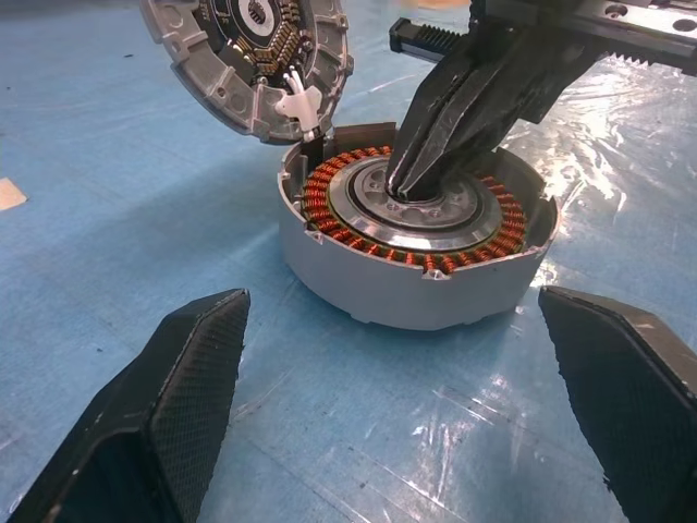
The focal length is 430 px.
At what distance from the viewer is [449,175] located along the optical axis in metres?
0.143

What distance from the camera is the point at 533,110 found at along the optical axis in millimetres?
160

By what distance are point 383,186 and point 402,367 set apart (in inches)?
2.27

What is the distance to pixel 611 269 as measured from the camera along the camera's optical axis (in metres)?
0.179

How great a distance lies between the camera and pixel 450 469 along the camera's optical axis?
110 mm

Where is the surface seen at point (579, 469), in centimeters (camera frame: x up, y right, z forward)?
(-5.3, 6.1, 11.3)

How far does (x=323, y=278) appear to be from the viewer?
126mm

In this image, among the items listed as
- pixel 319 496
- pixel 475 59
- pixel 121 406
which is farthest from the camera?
pixel 475 59

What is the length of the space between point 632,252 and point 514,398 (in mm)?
108

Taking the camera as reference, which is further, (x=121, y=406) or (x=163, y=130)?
(x=163, y=130)

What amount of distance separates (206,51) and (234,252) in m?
0.071

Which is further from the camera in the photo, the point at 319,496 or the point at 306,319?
the point at 306,319

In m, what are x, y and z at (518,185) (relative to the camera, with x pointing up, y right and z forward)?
(0.030, 0.063, 0.159)

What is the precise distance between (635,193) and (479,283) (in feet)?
0.559

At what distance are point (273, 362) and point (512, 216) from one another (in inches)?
3.51

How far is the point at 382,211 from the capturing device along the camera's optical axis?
131 mm

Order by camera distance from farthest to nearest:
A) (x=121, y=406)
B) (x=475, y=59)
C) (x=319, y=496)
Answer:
(x=475, y=59), (x=319, y=496), (x=121, y=406)

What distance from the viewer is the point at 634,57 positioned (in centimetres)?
13.2

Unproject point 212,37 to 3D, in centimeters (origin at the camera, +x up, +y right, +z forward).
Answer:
(6.9, -4.1, 12.8)

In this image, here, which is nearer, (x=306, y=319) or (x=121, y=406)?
(x=121, y=406)

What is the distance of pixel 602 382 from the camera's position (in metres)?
0.076

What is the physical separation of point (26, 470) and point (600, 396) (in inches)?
4.96

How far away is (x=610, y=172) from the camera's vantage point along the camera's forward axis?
0.247 metres
